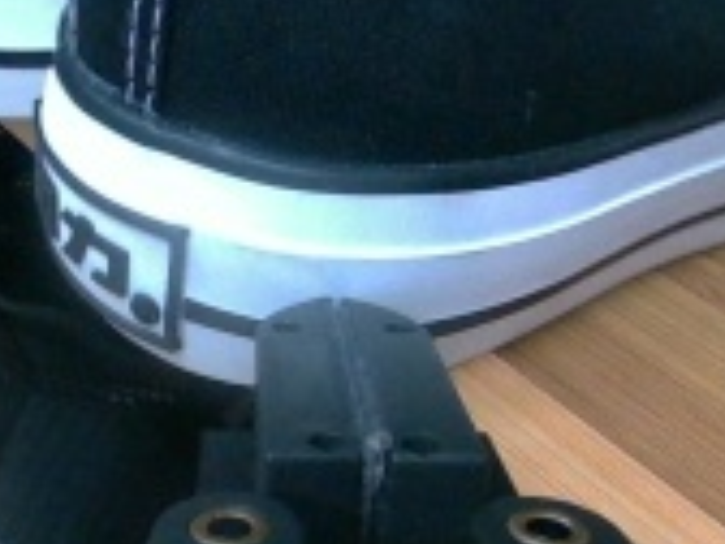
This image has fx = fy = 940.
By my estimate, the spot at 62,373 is 21.8 centimeters from the camera.
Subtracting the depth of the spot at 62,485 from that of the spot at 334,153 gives -10.5 centimeters.
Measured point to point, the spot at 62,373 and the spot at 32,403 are 1.6 centimeters apart.
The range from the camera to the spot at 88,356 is 21.5 centimeters.
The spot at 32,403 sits 22.6 centimeters from the camera.
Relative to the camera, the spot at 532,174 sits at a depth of 14.0 centimeters.
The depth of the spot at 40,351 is 21.2 centimeters.
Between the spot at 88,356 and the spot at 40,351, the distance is 1.1 centimeters.
